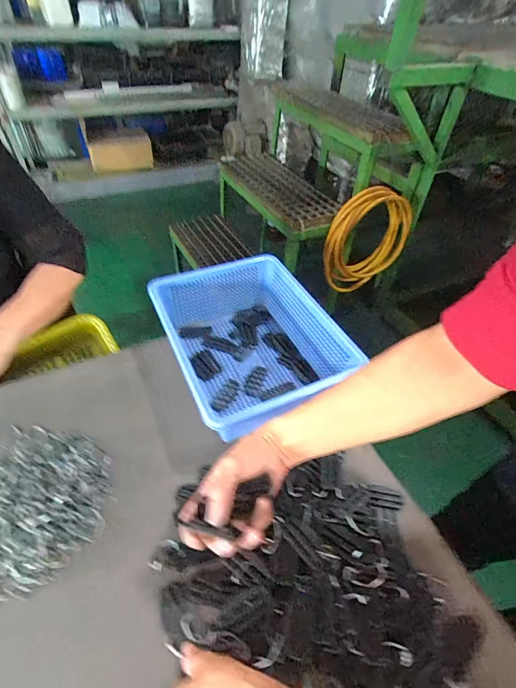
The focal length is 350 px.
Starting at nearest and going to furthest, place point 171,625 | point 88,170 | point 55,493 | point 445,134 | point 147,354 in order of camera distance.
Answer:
point 171,625 < point 55,493 < point 147,354 < point 445,134 < point 88,170

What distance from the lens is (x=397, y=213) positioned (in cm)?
136.1

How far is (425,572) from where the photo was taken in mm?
407

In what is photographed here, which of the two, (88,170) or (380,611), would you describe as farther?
(88,170)

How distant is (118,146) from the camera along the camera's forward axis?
2.258 m

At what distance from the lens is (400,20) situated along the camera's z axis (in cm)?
90.0

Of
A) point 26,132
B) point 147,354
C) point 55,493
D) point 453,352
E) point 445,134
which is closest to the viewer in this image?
point 453,352

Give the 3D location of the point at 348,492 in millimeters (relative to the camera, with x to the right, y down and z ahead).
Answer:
(116, 190, 455)

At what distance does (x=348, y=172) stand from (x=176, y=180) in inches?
49.90

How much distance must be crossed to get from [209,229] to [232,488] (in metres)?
1.326

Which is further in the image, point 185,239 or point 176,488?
point 185,239

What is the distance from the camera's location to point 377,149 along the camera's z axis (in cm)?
118.8

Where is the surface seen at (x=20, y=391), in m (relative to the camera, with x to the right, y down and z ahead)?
(-0.363, 0.073, 0.534)

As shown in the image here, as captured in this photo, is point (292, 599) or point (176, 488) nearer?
point (292, 599)

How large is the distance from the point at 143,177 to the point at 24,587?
8.561 feet

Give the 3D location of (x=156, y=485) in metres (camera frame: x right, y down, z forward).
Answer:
(-0.132, 0.184, 0.459)

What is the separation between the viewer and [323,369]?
582mm

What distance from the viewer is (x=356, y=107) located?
1.438 metres

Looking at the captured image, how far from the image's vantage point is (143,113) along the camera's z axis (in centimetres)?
216.5

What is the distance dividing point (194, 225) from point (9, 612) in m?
1.298

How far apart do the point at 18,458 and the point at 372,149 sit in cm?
126.6

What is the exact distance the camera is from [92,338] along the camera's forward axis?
2.368 feet

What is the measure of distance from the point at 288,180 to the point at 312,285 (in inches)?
17.31
